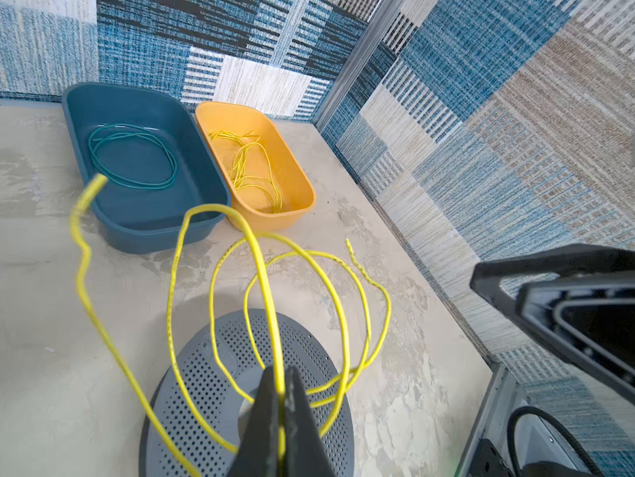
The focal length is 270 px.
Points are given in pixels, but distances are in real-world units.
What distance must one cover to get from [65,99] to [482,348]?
2.899ft

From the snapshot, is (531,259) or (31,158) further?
(31,158)

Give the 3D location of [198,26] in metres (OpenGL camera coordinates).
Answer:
(-0.207, 0.343, -0.429)

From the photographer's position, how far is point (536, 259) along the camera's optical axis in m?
0.169

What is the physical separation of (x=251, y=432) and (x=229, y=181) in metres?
0.353

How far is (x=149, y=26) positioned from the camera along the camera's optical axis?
1.259 ft

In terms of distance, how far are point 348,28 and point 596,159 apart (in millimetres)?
529

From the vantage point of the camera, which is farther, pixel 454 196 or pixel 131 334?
pixel 454 196

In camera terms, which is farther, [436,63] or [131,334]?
[436,63]

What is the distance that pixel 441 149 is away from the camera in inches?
25.18

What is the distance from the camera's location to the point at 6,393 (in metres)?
0.197

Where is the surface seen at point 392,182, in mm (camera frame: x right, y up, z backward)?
(191, 140, -730)

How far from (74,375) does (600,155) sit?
0.772 metres

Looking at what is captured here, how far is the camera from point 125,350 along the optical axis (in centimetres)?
26.1

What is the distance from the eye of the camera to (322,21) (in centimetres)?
57.1

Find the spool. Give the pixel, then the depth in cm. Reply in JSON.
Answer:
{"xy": [206, 392], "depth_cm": 23.1}

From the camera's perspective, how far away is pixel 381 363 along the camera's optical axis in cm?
45.4

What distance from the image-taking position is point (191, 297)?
327mm
